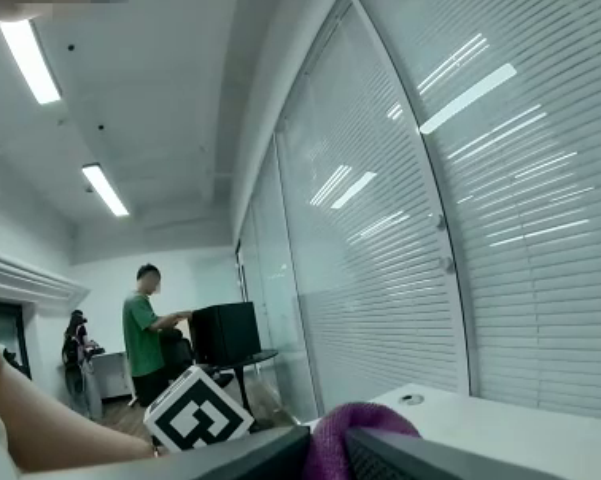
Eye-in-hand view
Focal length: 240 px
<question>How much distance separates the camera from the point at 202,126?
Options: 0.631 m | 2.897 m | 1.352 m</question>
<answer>2.897 m</answer>
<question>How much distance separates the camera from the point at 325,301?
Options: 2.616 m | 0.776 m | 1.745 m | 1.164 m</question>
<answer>1.164 m</answer>
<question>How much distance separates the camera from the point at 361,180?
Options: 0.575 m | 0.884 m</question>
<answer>0.884 m</answer>
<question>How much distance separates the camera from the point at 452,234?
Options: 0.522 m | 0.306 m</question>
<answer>0.522 m</answer>
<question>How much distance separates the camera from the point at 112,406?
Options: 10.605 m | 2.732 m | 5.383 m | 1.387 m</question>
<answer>2.732 m</answer>
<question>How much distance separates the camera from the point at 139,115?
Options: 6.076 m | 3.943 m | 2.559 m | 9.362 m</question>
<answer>2.559 m</answer>
